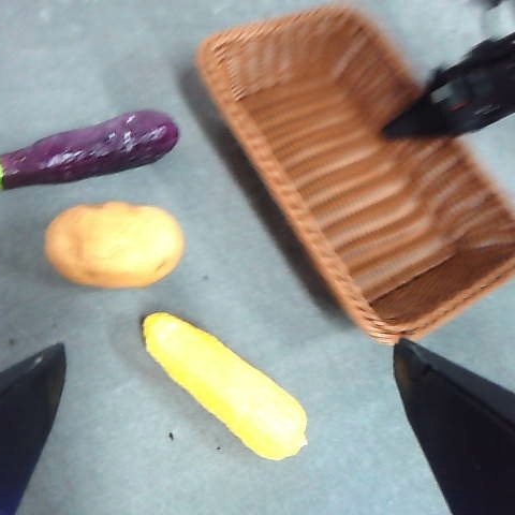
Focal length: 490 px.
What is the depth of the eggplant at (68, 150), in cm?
36.5
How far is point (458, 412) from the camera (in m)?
0.10
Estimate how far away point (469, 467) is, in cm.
10.0
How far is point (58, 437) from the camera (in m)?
0.31
